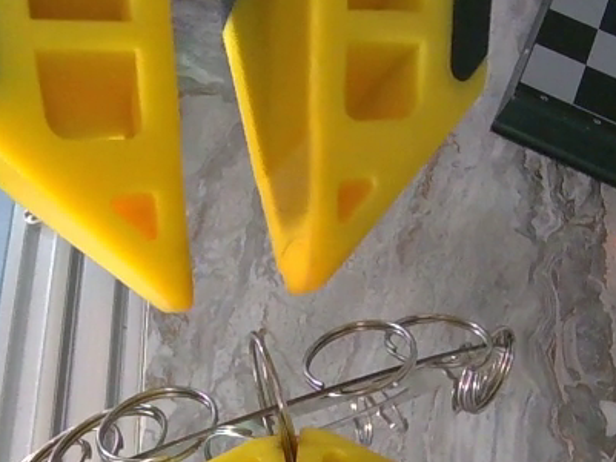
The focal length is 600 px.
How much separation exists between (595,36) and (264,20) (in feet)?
1.446

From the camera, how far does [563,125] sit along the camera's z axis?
427mm

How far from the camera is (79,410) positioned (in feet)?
1.117

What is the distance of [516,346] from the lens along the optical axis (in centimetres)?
39.2

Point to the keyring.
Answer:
(269, 384)

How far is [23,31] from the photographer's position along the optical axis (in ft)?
0.209

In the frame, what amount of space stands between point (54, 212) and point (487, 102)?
44.6 centimetres

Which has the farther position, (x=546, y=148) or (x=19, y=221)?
(x=546, y=148)

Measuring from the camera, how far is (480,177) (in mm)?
443

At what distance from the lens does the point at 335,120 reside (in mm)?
79

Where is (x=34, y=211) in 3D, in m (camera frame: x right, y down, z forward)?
(-0.036, -0.003, 0.078)

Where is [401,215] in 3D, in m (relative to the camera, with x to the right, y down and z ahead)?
(0.065, -0.011, 0.421)

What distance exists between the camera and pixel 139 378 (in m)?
0.353

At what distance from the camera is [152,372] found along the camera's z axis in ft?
1.165

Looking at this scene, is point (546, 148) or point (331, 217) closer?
point (331, 217)

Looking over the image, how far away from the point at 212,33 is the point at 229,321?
0.233 meters

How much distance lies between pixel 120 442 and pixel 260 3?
11.51 inches
